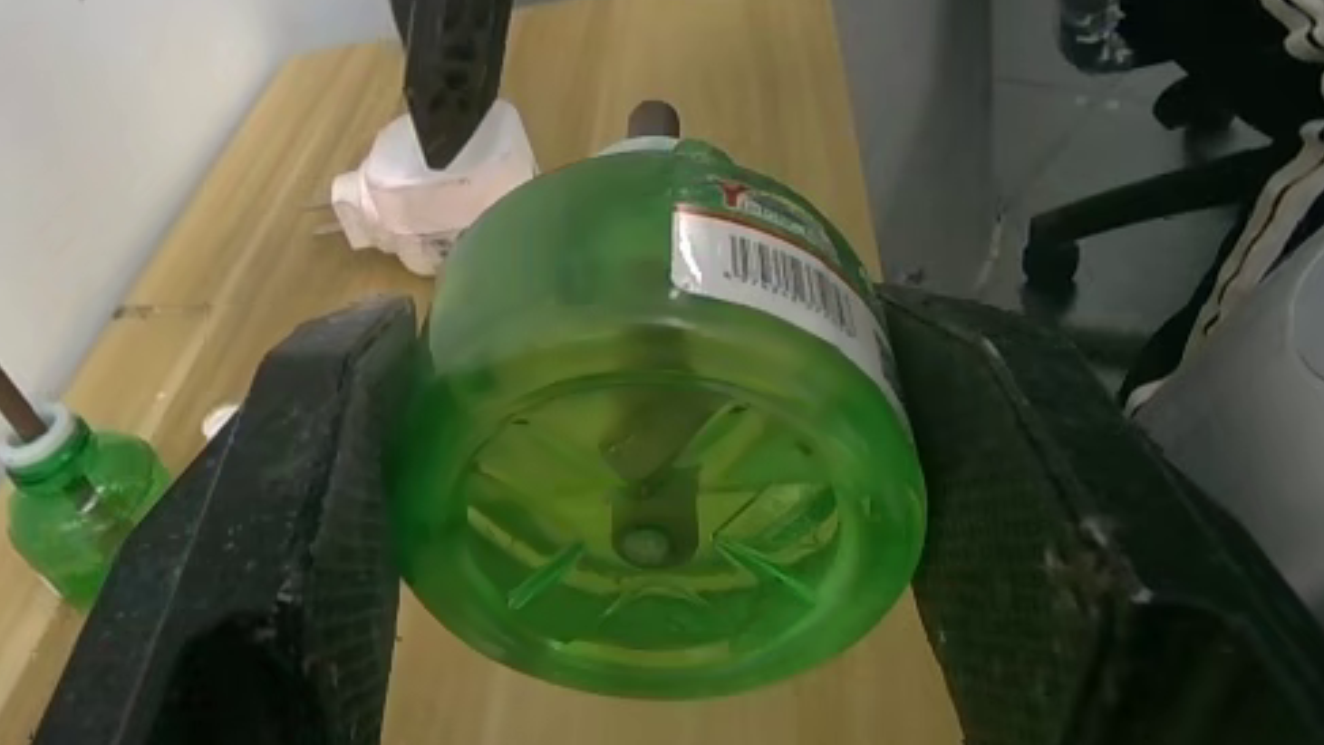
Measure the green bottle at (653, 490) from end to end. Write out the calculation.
True size ≈ 5.0 cm
Opposite edges: (574, 167), (704, 695)
Size in the image = √((704 - 574)² + (695 - 167)²) = 544 px
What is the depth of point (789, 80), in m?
0.41
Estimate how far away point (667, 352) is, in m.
0.08
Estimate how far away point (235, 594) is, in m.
0.06
